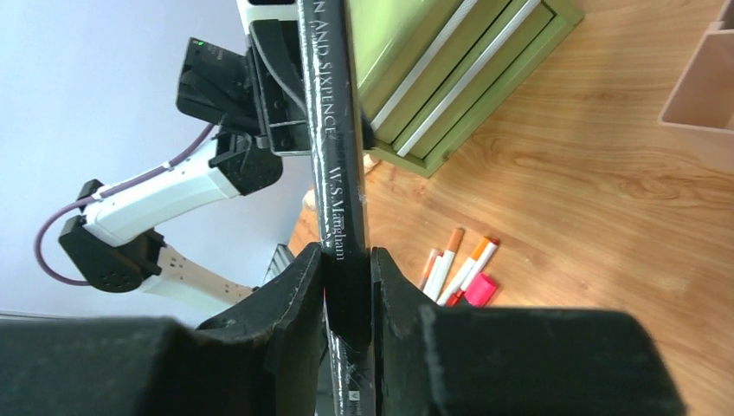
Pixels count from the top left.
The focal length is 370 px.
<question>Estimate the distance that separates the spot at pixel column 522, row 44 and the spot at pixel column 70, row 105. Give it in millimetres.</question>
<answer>813</answer>
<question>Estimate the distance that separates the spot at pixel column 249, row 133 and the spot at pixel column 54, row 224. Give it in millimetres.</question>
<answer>644</answer>
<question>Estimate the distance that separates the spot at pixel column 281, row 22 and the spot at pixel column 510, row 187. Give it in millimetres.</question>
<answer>309</answer>
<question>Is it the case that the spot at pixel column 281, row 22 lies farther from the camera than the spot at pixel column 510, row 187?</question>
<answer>No.</answer>
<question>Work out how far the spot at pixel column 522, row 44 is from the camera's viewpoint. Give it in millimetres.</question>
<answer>444</answer>
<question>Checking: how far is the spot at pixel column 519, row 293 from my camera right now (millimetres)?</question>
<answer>393</answer>
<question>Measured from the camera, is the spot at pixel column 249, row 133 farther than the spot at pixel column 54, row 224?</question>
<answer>No.</answer>
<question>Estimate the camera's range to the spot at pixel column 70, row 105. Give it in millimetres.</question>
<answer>720</answer>
